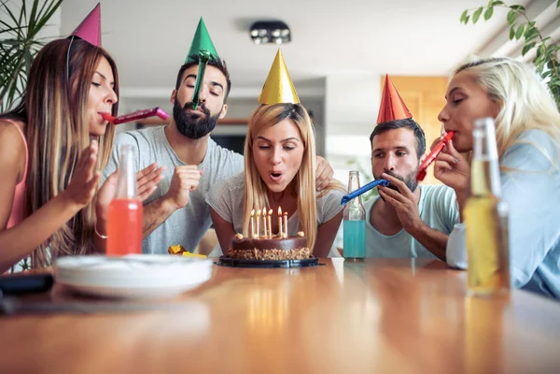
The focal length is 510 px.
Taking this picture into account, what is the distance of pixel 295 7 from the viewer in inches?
160

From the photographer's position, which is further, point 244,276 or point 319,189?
point 319,189

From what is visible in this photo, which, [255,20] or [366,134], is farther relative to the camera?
[366,134]

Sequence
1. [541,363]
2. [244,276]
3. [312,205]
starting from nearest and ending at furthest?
[541,363], [244,276], [312,205]

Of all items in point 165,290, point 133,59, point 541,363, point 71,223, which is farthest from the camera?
point 133,59

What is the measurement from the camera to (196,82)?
7.38ft

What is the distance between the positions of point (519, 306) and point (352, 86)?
5595mm

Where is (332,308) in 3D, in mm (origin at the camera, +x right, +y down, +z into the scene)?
(75, 171, 723)

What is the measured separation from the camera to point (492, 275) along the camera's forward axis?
2.46 feet

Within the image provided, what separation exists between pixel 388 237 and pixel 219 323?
1.55 meters

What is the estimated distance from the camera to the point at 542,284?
4.74ft

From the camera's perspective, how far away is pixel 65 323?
583 millimetres

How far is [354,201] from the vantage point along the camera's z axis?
5.50ft

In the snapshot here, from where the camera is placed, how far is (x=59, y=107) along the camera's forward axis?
60.3 inches

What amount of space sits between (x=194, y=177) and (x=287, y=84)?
63 cm

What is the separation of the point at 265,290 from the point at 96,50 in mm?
1155

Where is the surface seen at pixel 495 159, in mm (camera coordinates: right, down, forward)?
(295, -38, 701)

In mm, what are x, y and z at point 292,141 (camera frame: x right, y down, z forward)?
(49, -178, 2008)

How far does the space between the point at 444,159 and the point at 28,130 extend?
48.0 inches

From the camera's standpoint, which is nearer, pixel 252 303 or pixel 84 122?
pixel 252 303

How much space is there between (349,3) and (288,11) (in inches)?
19.9

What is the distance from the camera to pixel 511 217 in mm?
1260

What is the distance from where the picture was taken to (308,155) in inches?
80.2
